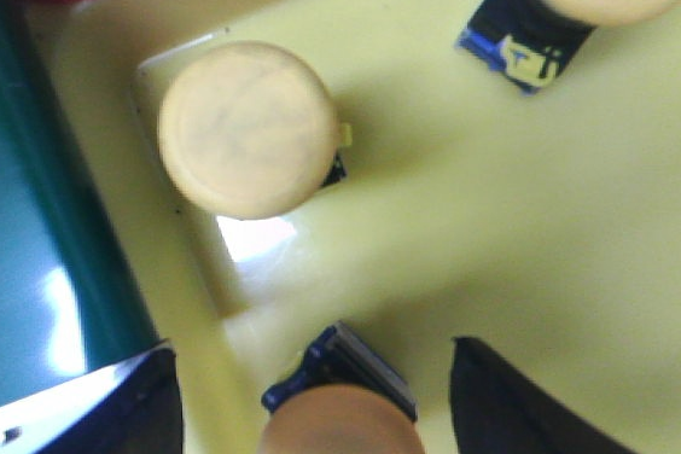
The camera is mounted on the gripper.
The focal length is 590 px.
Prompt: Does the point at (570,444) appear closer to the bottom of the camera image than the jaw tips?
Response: Yes.

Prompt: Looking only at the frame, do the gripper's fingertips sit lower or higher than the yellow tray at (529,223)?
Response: In the frame, the gripper's fingertips appear lower than the yellow tray at (529,223).

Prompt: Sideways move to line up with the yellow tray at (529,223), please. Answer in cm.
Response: About 7.4 cm right.

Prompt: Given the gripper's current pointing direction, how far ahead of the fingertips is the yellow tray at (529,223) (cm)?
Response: 9.3 cm more.

